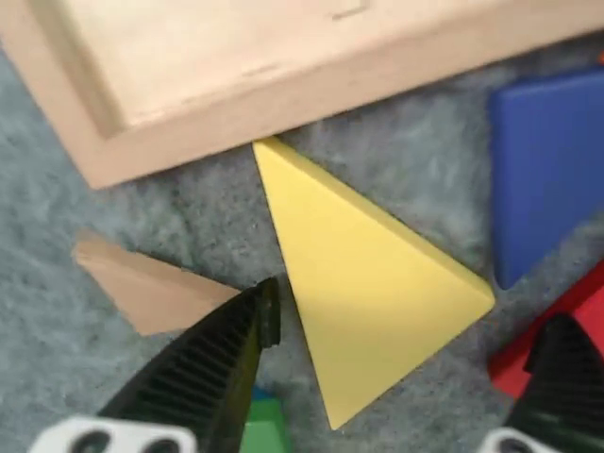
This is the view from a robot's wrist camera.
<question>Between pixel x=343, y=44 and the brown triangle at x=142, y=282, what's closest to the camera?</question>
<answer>Looks like pixel x=343, y=44.</answer>
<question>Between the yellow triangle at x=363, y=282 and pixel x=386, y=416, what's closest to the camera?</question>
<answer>Looks like the yellow triangle at x=363, y=282.</answer>
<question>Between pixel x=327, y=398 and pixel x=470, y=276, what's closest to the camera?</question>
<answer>Looks like pixel x=470, y=276.</answer>
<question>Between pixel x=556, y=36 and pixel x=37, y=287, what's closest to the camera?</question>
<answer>Looks like pixel x=556, y=36.</answer>
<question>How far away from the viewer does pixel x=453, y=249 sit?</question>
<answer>Approximately 10.8 cm.</answer>
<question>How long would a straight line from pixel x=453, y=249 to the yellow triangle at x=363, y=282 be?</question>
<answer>They're about 2.5 cm apart.</answer>
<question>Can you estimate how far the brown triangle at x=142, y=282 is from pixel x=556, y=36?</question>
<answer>Estimated: 10.6 cm.</answer>
